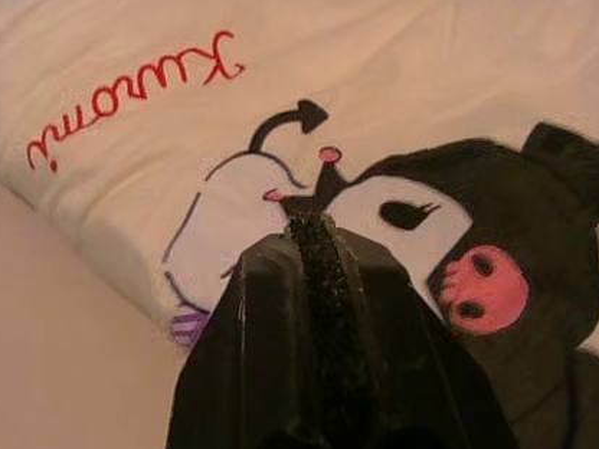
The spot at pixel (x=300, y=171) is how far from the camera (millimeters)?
302mm.

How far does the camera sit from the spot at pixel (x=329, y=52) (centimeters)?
36cm.

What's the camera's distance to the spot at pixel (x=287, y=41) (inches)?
15in.

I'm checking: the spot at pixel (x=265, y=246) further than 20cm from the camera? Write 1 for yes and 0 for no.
0

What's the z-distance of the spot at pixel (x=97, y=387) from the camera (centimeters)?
35cm.

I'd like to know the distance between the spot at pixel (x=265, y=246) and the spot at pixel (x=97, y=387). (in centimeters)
30cm.

